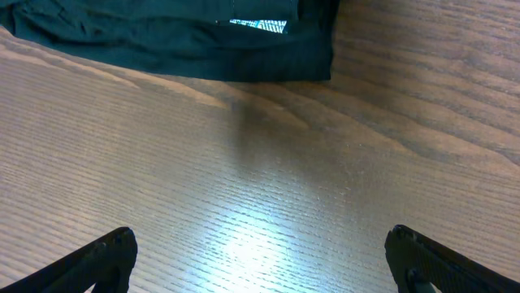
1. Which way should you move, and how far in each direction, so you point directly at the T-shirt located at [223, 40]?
2.7 cm to the left; 5.8 cm up
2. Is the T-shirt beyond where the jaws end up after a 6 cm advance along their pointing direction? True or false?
True
